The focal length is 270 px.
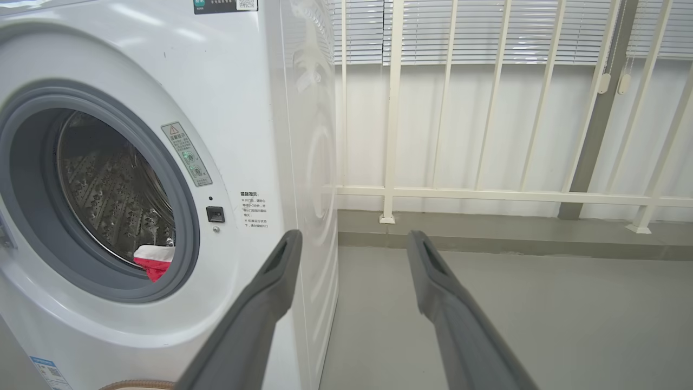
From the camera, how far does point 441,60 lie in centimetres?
111.9

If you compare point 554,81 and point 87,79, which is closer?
point 87,79

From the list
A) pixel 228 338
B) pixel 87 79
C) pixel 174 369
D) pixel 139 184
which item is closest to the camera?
pixel 228 338

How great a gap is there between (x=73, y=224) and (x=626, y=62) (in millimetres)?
1873

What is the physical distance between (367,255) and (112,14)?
104.7cm

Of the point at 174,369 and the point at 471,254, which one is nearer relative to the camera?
the point at 174,369

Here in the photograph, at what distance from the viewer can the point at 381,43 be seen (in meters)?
1.146

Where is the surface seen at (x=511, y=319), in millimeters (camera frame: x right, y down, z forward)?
(518, 320, 806)

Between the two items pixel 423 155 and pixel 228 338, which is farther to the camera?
pixel 423 155

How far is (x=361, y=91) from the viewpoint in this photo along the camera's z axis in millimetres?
1235

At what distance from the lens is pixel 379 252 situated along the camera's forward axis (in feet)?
3.929

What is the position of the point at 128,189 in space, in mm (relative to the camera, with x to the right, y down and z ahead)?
(-590, -75, 712)

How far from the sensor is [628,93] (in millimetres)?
1071

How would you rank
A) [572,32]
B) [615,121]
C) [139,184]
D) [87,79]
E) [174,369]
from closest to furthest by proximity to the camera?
[87,79]
[174,369]
[139,184]
[572,32]
[615,121]

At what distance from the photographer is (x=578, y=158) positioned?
1.159 m

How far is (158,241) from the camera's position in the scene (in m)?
0.722

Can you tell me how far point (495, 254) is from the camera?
45.77 inches

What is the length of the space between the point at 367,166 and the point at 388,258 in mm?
485

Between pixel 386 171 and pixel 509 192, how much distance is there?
1.932 feet

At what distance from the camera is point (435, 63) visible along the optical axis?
44.53 inches

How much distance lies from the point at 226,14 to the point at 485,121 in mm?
1176

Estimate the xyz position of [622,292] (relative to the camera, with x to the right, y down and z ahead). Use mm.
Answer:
(1007, 272, 903)

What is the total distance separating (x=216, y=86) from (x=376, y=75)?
109.2 centimetres
